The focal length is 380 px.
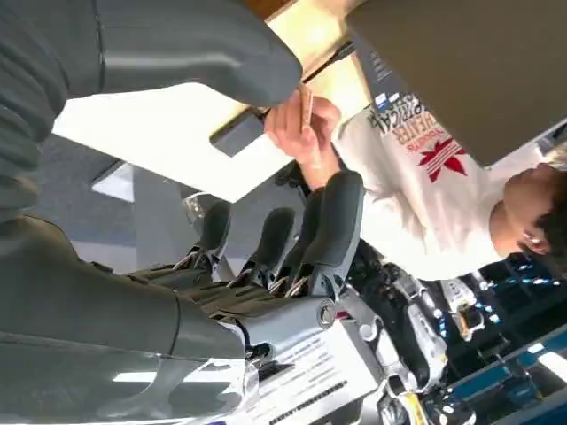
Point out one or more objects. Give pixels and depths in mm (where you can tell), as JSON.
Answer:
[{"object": "sensor", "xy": [237, 135], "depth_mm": 504}, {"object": "card", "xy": [307, 106]}]

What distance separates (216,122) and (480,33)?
30.6 centimetres

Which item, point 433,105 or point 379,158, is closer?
point 433,105

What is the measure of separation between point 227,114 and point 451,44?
267 millimetres

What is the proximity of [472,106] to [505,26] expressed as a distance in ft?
0.277

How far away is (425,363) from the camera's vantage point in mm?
1823

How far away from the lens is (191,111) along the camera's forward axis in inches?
17.70

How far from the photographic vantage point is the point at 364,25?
0.398m

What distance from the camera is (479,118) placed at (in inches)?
11.62

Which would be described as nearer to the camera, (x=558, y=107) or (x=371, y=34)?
(x=558, y=107)

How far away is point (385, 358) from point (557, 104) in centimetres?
171.2

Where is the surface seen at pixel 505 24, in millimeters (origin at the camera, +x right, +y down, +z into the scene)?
(190, -161, 318)

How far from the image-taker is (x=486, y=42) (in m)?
0.320

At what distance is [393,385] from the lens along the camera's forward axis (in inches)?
69.92

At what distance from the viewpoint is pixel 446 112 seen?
311 mm

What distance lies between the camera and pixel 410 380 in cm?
174.6

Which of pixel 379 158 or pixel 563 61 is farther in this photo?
pixel 379 158

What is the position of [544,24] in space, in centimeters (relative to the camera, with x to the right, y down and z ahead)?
(21.2, -15.3, 30.0)
